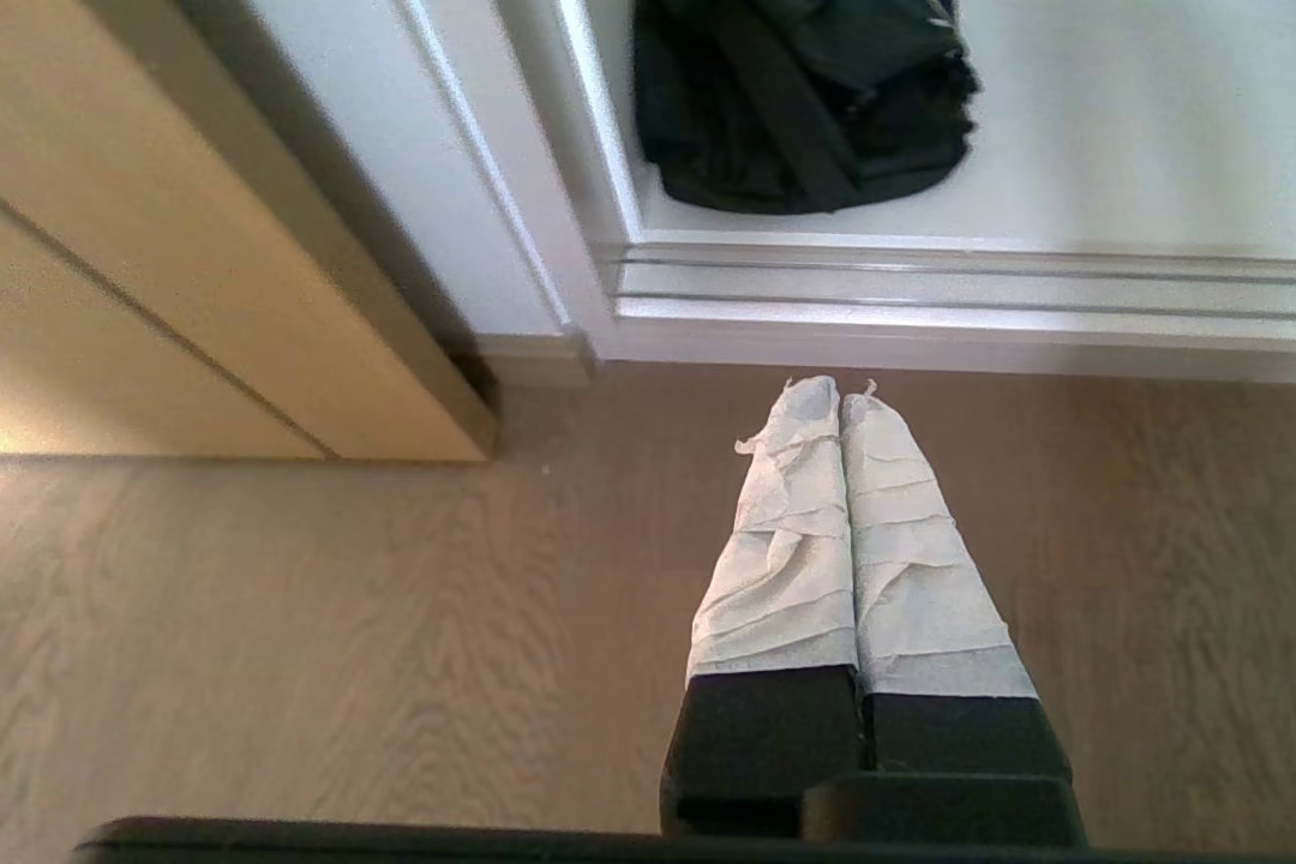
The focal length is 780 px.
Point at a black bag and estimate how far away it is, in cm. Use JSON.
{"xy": [801, 94], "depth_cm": 70.4}
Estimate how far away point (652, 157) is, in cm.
76.9
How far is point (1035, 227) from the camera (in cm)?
79.1
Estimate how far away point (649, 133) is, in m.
0.73
